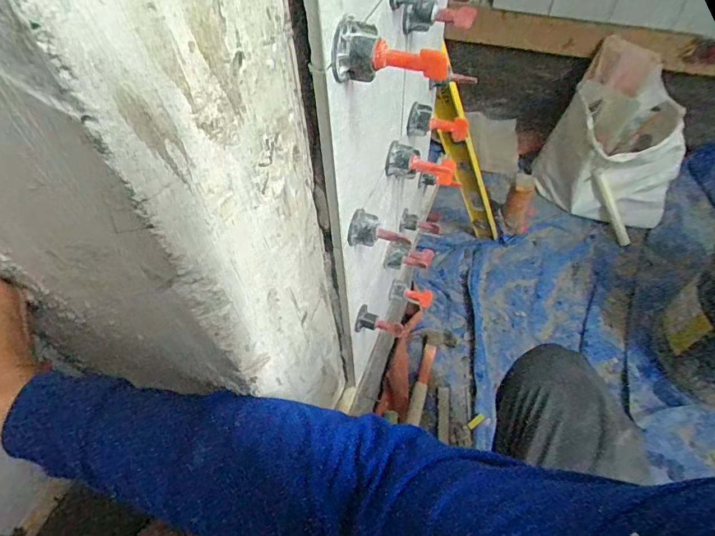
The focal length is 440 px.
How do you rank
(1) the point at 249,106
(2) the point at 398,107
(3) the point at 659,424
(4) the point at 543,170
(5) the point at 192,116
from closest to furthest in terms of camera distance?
(5) the point at 192,116, (1) the point at 249,106, (2) the point at 398,107, (3) the point at 659,424, (4) the point at 543,170

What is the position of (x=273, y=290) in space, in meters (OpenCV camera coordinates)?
(-0.055, 0.015, 0.290)

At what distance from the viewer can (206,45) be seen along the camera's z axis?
167mm

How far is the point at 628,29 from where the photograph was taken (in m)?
1.108

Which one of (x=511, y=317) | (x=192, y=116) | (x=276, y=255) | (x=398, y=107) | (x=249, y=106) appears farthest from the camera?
(x=511, y=317)

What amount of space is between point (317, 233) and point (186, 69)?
7.25 inches

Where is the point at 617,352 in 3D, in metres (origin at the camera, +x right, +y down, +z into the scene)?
(0.629, 0.205, 1.066)

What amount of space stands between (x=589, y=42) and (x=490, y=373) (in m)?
0.956

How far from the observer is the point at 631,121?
1158 millimetres

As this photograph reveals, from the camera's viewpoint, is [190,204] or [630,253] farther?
[630,253]

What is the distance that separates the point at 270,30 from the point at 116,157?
0.104 m

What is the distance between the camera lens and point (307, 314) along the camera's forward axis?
1.210ft

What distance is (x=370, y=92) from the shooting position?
307mm

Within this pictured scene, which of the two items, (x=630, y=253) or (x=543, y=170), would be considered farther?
(x=543, y=170)

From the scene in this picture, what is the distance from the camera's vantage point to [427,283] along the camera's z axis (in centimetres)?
114.7

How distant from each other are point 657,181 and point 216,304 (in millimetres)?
1291

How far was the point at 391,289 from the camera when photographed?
0.643 meters

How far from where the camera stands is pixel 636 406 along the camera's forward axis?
96.8 cm

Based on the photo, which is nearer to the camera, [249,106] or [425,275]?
[249,106]

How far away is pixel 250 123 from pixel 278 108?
0.027 metres

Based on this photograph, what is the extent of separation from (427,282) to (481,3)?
0.801 m

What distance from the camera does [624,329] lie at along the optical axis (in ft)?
3.552

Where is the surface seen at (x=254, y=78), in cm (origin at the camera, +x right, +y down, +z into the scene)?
(-4.7, -8.7, 20.3)
